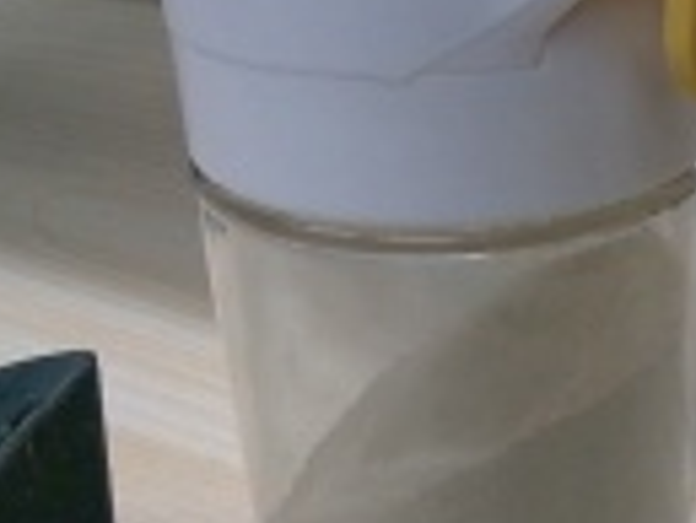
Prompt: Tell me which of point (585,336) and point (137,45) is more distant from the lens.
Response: point (137,45)

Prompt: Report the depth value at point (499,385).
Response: around 168 mm

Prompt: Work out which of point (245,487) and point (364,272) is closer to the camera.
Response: point (364,272)

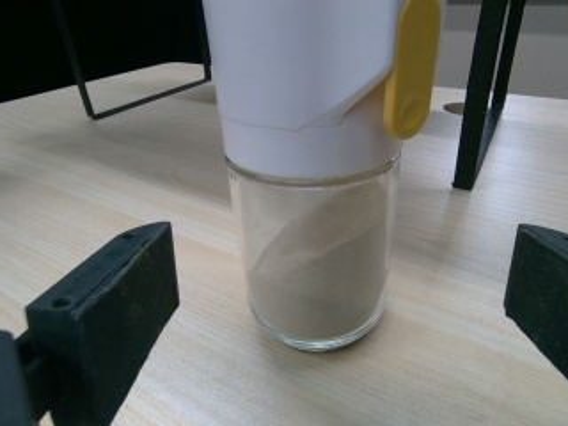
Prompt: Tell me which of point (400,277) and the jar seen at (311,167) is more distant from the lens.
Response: point (400,277)

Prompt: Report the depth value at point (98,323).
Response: around 67 mm

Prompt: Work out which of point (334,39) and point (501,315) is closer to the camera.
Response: point (334,39)

